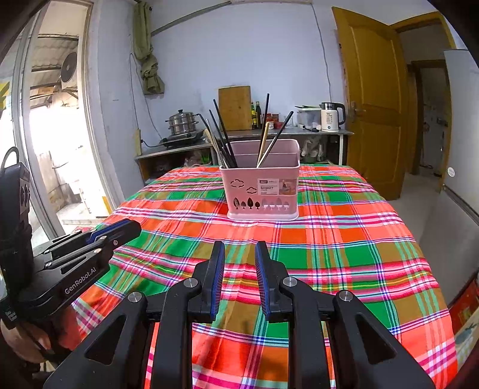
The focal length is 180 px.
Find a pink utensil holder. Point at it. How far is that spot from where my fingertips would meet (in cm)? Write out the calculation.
Where the fingertips would meet: pixel (239, 251), depth ≈ 12.9 cm
Pink utensil holder: pixel (265, 192), depth ≈ 34.1 cm
Ahead = object depth - fingertip depth = 34.1 - 12.9 = 21.2 cm
Right of the fingertips ≈ 5.0 cm
Down from the fingertips ≈ -5.2 cm
Straight-line distance = √(ahead² + right² + down²) = √(21.2² + 5.0² + (-5.2)²) = 22.4 cm
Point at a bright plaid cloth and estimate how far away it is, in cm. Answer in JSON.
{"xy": [348, 239], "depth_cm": 27.0}
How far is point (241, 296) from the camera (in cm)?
21.7
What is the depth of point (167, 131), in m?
1.791
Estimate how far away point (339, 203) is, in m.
0.369
